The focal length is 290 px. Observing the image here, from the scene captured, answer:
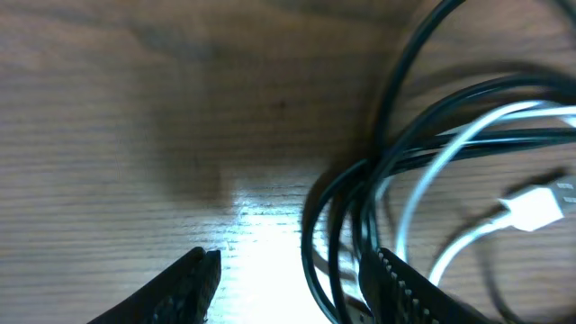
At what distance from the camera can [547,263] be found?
12.3cm

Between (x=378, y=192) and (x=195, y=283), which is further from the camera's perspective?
(x=378, y=192)

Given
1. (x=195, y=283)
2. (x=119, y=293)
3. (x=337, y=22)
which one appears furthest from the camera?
(x=119, y=293)

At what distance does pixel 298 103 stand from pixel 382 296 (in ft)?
0.221

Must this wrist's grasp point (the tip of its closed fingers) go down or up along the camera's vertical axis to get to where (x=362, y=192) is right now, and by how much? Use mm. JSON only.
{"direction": "up", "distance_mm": 23}

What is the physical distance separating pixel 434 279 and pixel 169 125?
124 millimetres

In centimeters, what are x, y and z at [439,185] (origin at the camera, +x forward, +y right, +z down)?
(11.4, 5.9, 0.9)

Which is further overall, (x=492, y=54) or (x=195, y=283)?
(x=492, y=54)

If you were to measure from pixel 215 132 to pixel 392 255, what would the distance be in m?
0.072

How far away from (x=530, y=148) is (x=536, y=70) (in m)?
0.029

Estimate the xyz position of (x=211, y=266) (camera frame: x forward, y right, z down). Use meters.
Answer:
(0.083, -0.022, 0.030)

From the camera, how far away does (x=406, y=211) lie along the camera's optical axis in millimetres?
117

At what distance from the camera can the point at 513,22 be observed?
0.327 ft

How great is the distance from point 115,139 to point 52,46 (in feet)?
0.120

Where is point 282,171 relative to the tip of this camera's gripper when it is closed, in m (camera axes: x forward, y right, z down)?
(0.016, -0.002, -0.030)

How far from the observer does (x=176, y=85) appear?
10.3 cm

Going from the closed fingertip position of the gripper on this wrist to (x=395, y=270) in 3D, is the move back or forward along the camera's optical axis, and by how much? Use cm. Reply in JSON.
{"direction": "back", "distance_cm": 2.1}

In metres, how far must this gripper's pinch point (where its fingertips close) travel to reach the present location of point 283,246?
0.024

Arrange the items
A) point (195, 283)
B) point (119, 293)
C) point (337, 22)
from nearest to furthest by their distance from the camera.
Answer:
point (195, 283), point (337, 22), point (119, 293)

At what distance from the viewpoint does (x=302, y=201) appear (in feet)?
0.376

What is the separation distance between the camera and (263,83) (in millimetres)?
104

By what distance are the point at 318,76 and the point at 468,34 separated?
0.054m

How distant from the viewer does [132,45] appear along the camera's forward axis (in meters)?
0.100

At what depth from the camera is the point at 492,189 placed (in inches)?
4.52

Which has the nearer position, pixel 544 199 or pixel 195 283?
pixel 195 283

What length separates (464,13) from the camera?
0.324 feet

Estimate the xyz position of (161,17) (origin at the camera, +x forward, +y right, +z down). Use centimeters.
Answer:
(9.8, -4.3, -4.9)
